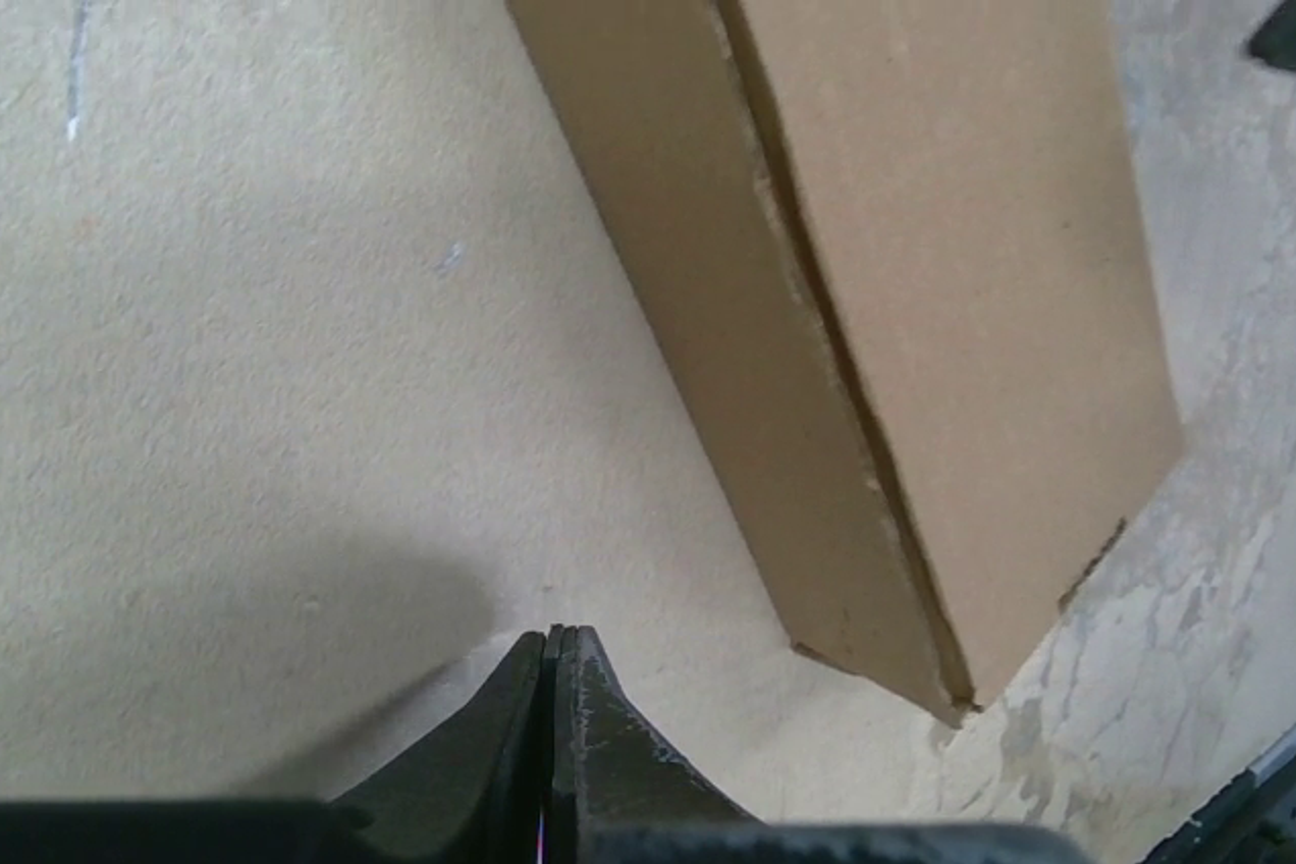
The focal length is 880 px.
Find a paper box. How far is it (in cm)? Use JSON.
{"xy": [911, 306], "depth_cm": 14.1}
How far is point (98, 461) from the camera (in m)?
0.12
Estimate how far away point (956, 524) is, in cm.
15.5
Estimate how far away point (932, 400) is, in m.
0.15
